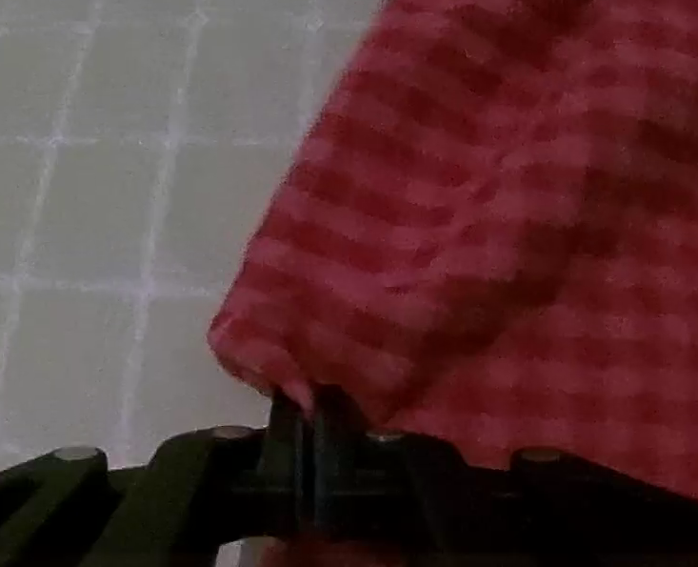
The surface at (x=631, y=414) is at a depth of 6.3 inches.
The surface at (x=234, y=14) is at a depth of 8.5 inches.
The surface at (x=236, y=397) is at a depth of 6.6 inches.
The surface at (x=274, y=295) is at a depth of 6.3 inches.
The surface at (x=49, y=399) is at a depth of 6.6 inches.
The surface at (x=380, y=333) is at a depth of 6.2 inches.
